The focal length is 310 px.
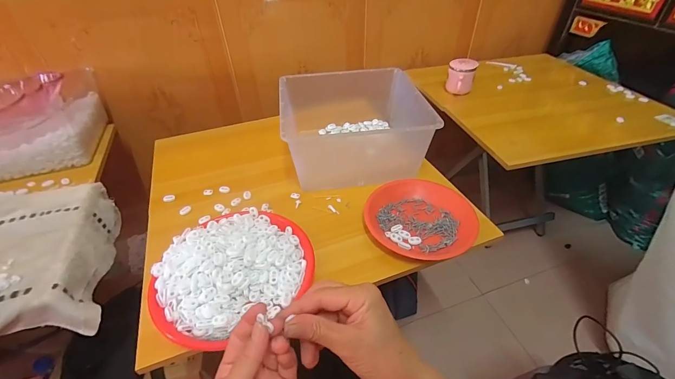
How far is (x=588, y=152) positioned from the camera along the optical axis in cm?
113.9

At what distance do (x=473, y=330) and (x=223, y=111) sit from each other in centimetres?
101.7

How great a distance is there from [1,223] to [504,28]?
150.4cm

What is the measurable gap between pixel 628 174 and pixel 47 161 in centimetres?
164.3

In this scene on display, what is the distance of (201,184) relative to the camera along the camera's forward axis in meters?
0.68

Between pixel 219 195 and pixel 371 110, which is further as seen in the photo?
pixel 371 110

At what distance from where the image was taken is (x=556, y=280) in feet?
3.31

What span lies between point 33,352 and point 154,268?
0.78m

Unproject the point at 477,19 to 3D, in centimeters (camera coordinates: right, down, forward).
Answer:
(48.5, -58.8, 109.1)

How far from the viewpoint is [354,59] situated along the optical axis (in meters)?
1.05

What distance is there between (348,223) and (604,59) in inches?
43.72

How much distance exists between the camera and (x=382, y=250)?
0.53 m

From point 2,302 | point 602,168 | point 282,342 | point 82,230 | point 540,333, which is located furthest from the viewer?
point 602,168

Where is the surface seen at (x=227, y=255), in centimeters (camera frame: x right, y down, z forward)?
(-16.8, 10.0, 48.0)

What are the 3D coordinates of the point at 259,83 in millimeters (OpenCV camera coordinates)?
(-248, -337, 997)

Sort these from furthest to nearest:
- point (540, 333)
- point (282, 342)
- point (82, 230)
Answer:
1. point (540, 333)
2. point (82, 230)
3. point (282, 342)

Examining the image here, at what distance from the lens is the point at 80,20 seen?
74.2 centimetres

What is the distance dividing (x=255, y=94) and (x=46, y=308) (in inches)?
29.34

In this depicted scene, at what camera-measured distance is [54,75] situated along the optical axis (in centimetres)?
73.5

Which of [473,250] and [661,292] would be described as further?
[473,250]

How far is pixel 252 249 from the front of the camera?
493 mm

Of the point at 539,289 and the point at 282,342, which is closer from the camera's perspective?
the point at 282,342

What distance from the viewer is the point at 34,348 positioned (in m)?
0.89
